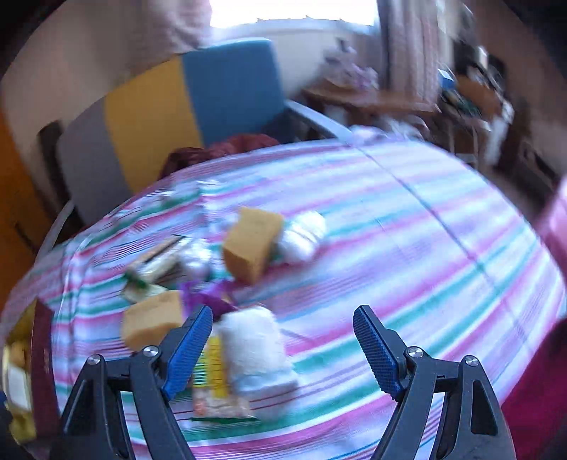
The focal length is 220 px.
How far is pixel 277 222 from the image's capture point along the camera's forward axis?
247 millimetres

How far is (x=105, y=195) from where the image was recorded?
0.737 m

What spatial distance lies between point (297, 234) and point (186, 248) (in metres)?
0.142

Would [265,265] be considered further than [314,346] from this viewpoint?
Yes

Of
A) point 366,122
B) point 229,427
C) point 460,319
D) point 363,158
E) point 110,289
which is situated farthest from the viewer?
point 366,122

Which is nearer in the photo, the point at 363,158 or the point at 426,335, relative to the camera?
the point at 426,335

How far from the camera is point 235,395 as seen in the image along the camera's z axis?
14.7cm

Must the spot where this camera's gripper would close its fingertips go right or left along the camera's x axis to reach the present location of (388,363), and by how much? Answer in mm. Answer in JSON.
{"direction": "right", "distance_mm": 40}

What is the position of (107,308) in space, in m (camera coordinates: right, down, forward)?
(-0.259, 0.090, 0.236)

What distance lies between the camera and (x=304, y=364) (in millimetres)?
178

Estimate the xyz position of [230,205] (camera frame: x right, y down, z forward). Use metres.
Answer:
(-0.085, -0.069, 0.343)

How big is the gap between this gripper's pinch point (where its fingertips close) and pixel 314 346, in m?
0.087

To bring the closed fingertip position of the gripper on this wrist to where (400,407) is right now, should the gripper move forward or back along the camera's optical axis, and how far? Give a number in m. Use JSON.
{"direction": "back", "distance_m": 0.084}

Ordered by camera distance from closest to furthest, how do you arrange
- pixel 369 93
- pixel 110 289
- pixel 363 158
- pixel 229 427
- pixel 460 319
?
pixel 229 427 < pixel 460 319 < pixel 110 289 < pixel 363 158 < pixel 369 93

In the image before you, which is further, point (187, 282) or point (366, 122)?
point (366, 122)

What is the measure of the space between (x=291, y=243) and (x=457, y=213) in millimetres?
289

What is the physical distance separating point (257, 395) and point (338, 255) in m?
0.177

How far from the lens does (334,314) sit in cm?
20.8

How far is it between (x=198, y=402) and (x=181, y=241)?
204mm

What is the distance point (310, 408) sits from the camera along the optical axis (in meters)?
0.149

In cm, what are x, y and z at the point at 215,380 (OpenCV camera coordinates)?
(-5.7, 11.3, 15.4)

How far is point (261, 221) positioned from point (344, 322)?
0.461 ft

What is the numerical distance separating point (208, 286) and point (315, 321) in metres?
0.113

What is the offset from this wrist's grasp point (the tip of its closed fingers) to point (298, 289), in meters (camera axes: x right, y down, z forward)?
(0.016, 0.009, 0.102)

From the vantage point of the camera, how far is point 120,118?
587 mm

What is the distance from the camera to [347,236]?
27.1 centimetres

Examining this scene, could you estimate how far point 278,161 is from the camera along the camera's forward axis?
41.9cm
